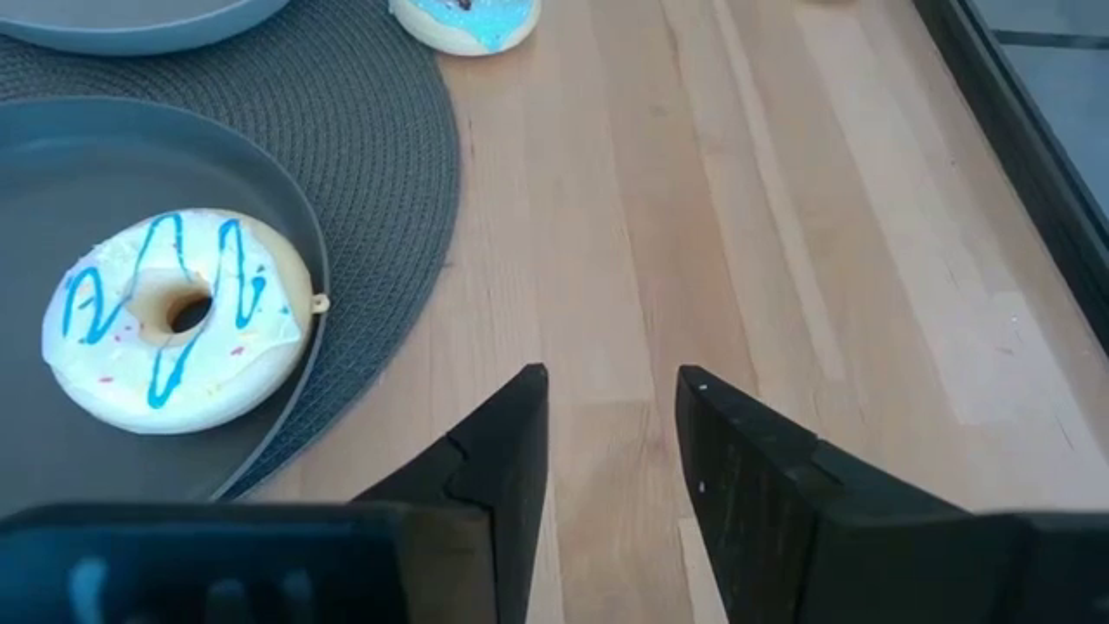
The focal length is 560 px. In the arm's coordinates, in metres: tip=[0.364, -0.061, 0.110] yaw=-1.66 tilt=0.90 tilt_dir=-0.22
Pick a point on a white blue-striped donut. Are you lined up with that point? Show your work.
White blue-striped donut: pixel (170, 316)
Where the gripper would land if lowered vertically: (536, 516)
Offset right in the picture ≈ -0.137 m
Offset up in the picture ≈ 0.061 m
Picture right, in the arm's axes = (cos(yaw), sin(yaw)) = (cos(-1.66), sin(-1.66)) = (-0.089, -0.996)
Picture up, in the arm's axes = (-sin(yaw), cos(yaw)) = (0.996, -0.089)
Move = offset right × picture right + offset up × picture up = -0.137 × (-0.089, -0.996) + 0.061 × (0.996, -0.089) = (0.073, 0.131) m
Target = tip + move = (0.364, -0.061) + (0.073, 0.131) = (0.437, 0.070) m
Length of the move = √(0.073² + 0.131²) = 0.150 m
Lined up (within 0.02 m)? 0.150 ≥ 0.02, so no
